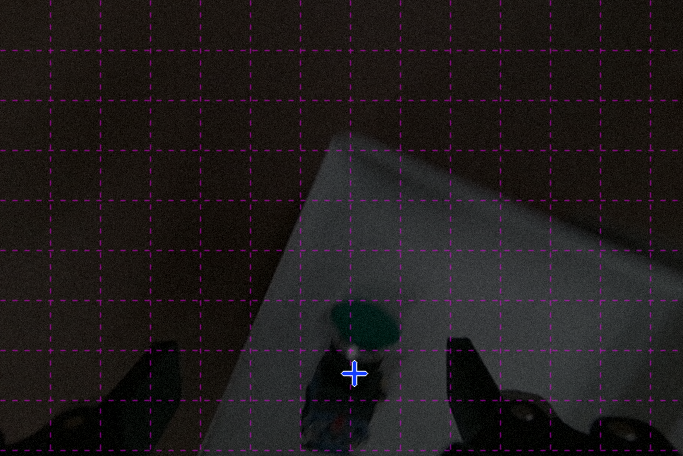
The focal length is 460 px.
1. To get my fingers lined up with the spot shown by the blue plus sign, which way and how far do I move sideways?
Right by 18 millimeters.
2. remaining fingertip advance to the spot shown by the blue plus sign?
68 millimeters.
